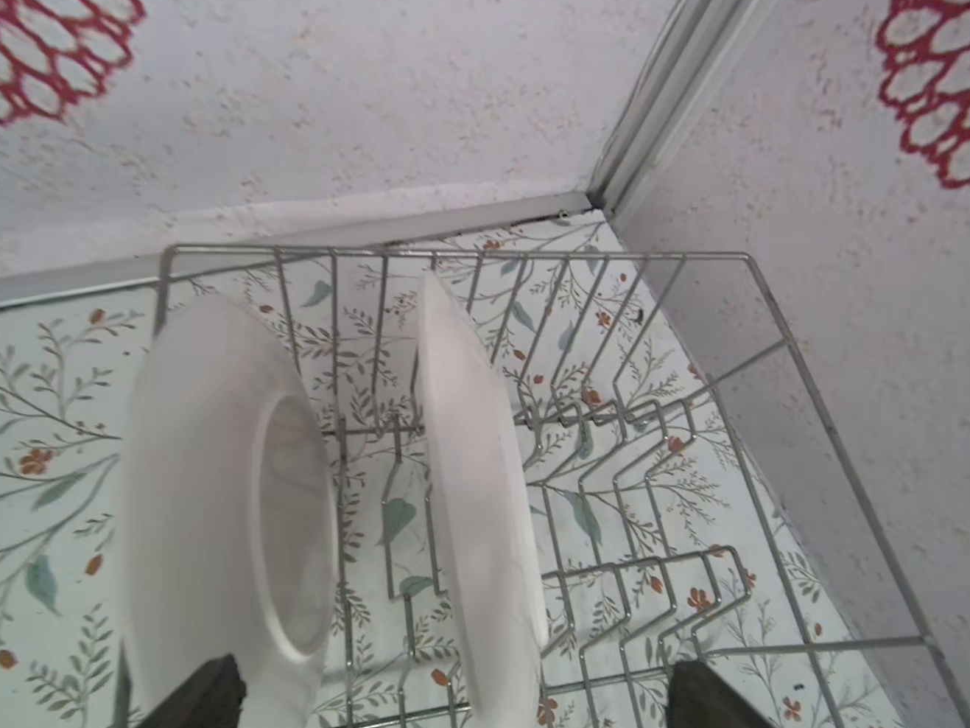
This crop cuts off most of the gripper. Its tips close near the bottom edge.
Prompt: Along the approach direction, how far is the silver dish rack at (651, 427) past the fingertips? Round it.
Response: 0.27 m more.

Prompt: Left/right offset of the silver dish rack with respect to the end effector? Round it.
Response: From here, 0.15 m to the right.

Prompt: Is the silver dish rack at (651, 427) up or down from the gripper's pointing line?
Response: Move down.

